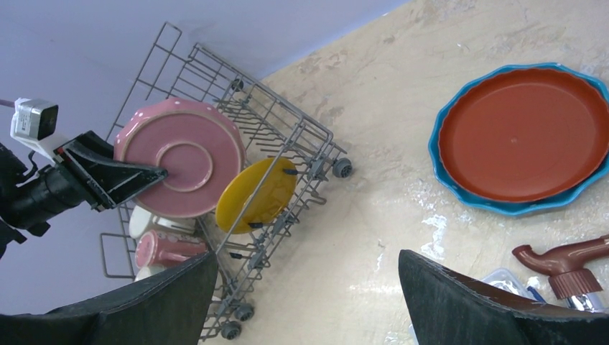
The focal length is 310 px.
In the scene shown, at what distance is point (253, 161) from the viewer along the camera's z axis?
0.737 m

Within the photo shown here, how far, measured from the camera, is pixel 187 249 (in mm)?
648

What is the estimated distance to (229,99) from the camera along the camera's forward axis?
868 millimetres

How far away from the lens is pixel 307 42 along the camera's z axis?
708 millimetres

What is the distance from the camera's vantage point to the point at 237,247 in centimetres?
56.8

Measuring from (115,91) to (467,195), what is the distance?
0.917 m

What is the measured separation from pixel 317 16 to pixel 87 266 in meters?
0.788

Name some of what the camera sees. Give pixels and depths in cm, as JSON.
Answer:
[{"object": "blue plate", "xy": [503, 206], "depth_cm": 36.0}, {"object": "red-orange plate", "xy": [524, 133], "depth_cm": 37.9}]

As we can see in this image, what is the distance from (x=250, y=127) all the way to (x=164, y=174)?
0.367 metres

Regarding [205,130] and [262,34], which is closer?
[205,130]

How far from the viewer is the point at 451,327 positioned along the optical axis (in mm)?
91

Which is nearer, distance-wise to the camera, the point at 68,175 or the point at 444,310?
the point at 444,310

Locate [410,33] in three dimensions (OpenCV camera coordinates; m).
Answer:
(0.179, -0.255, 0.551)

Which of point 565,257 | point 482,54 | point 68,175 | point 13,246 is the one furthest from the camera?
point 13,246

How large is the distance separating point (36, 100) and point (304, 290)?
0.464 meters

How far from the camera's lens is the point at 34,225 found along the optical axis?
425mm

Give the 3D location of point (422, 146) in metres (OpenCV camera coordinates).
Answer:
(0.172, -0.046, 0.474)

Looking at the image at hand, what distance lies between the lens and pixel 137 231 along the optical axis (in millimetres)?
684
